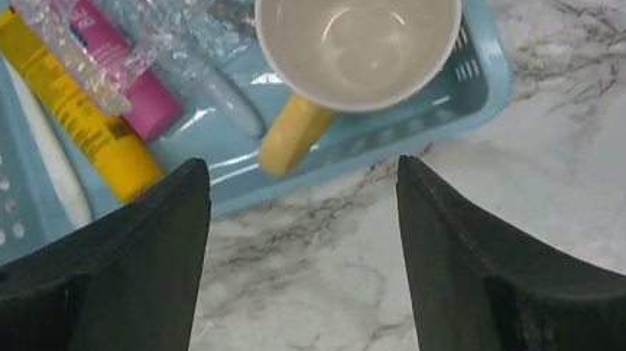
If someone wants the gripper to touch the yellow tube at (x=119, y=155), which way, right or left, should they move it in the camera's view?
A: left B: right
A
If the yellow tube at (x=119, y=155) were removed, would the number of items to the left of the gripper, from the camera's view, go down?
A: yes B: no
A
